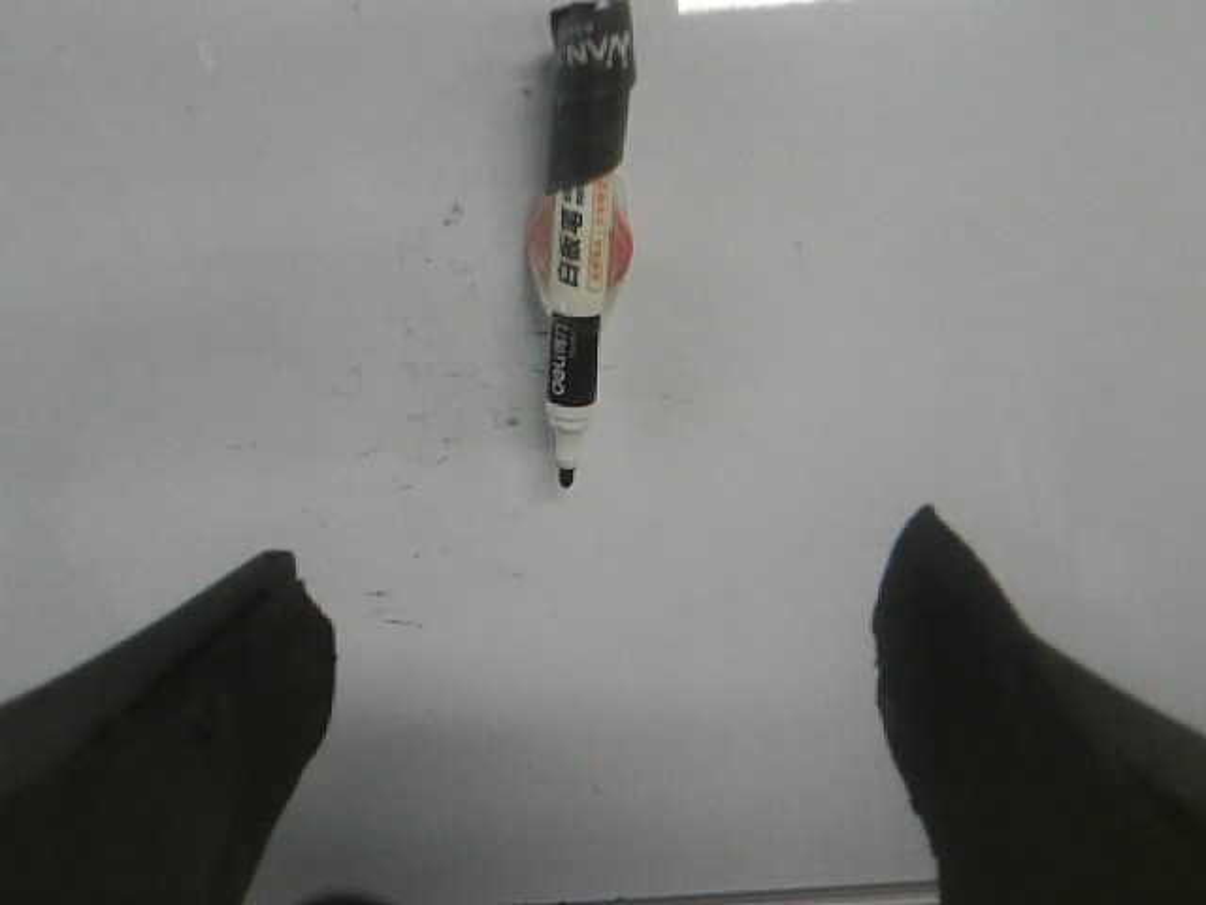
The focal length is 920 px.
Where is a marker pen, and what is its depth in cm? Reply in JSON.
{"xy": [579, 236], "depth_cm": 24.6}
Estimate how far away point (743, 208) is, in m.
0.269
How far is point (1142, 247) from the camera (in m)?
0.272
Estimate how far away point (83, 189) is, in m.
0.267
